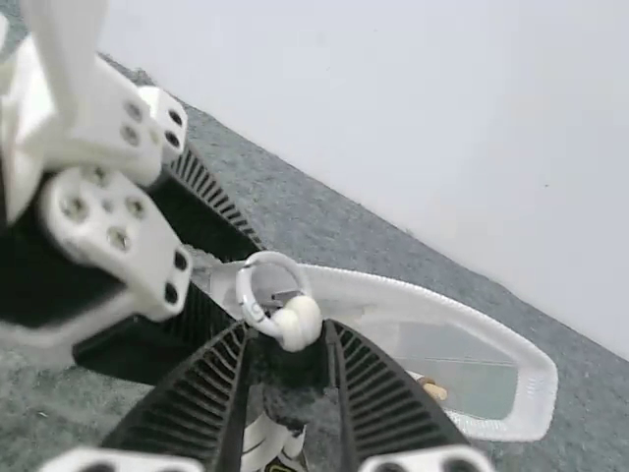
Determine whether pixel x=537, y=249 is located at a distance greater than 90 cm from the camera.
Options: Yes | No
No
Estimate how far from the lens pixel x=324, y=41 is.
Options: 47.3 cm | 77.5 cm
47.3 cm
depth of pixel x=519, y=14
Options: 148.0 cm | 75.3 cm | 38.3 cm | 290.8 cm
38.3 cm
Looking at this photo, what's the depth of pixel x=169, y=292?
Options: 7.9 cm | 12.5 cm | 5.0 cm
12.5 cm
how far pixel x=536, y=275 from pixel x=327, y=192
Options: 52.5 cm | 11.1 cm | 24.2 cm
24.2 cm
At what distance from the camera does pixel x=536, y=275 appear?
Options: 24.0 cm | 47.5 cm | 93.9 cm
47.5 cm
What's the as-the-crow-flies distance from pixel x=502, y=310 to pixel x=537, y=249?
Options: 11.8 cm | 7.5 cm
7.5 cm
